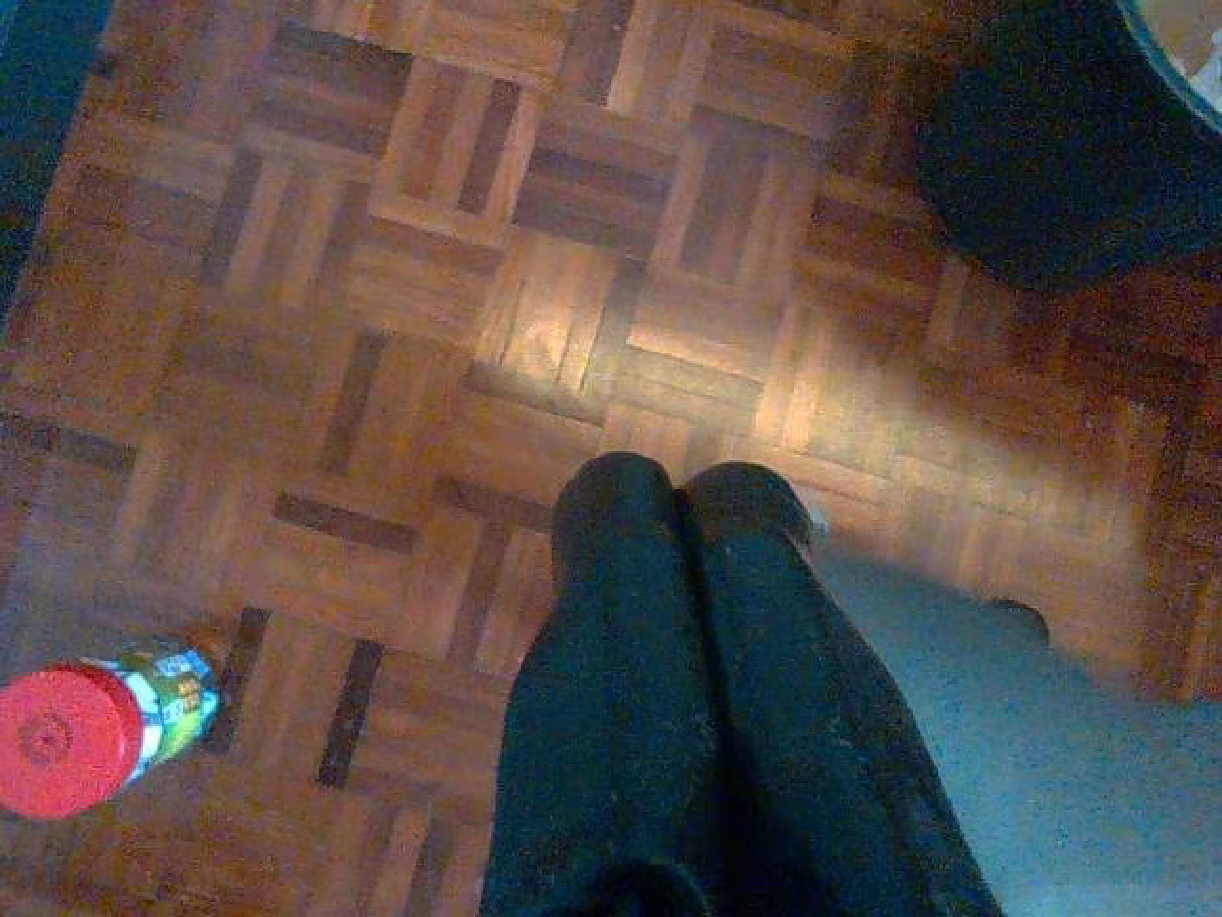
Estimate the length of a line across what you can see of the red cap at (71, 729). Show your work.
True size ≈ 9.6 cm
Opposite edges: (71, 663), (71, 812)
Apparent size = 812 - 663 = 149 px
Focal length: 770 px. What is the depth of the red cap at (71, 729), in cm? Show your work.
Distance = focal length × true size / apparent size = 770 × 9.6 / 149 = 49.6 cm
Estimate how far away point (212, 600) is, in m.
0.635
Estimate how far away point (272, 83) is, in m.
0.656
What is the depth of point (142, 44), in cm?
65.7
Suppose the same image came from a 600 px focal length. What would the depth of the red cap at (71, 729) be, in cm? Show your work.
Distance = focal length × true size / apparent size = 600 × 9.6 / 149 = 38.7 cm
